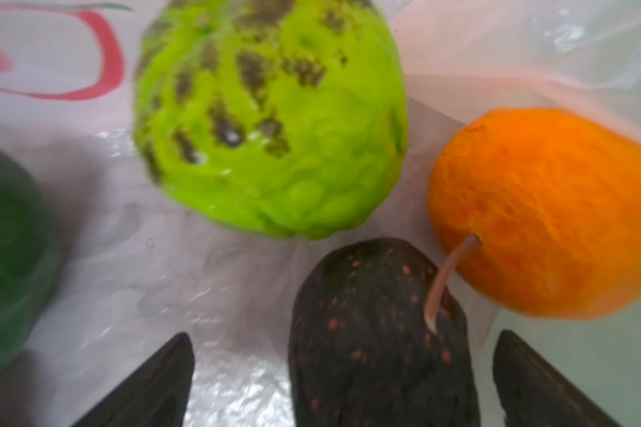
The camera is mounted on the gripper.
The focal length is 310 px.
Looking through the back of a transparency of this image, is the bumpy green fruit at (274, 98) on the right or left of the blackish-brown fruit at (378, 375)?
Right
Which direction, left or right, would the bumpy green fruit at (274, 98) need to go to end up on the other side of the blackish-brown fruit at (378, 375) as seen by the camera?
Right
